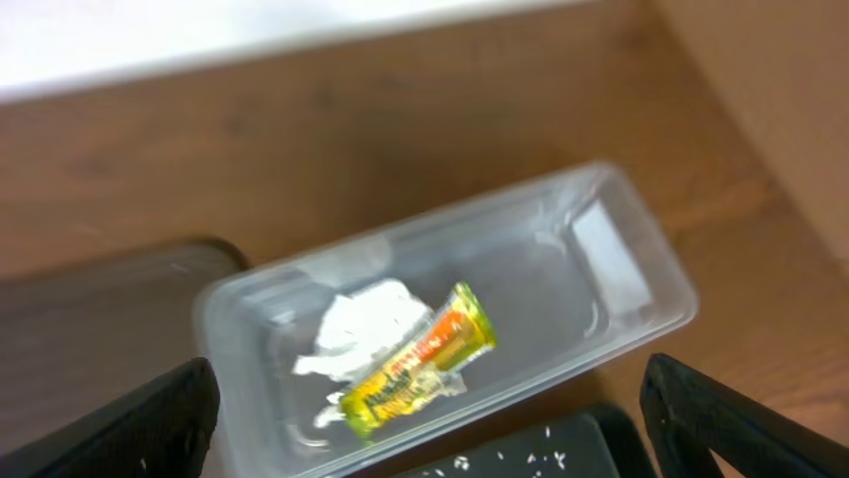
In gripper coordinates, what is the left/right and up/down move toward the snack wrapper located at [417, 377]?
4 mm left, then 161 mm down.
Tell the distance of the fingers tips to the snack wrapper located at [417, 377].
Approximately 242 mm.
